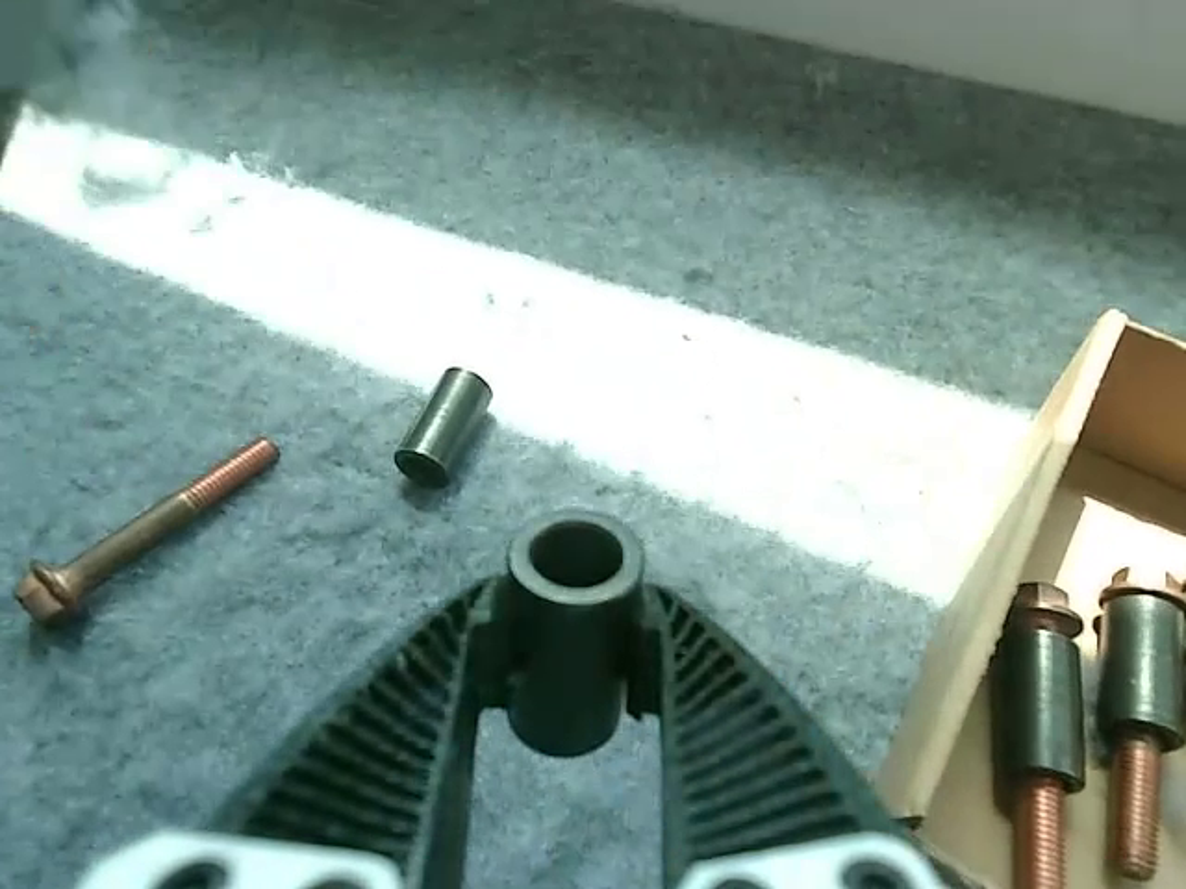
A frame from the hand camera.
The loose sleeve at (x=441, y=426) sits ten inches from the camera.
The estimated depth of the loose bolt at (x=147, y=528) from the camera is nine inches.
